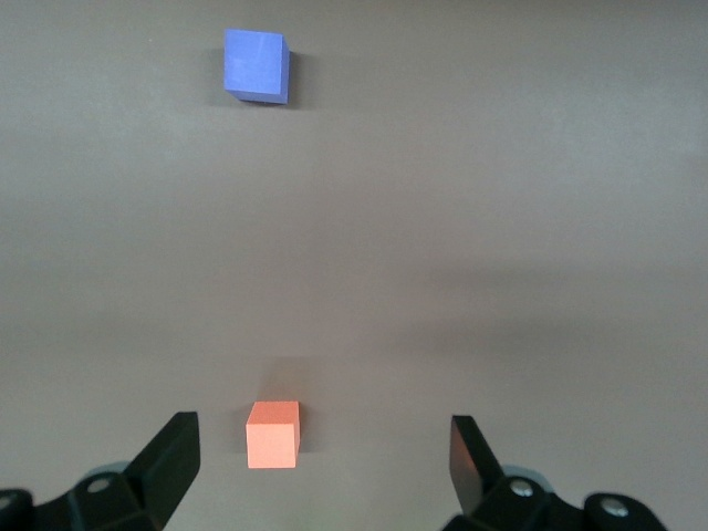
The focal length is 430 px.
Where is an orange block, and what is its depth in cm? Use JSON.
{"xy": [273, 435], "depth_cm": 54.0}
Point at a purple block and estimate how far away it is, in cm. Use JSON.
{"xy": [257, 65], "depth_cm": 44.9}
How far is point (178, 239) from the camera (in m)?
0.539
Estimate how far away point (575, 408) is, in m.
0.613
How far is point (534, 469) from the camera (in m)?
0.632
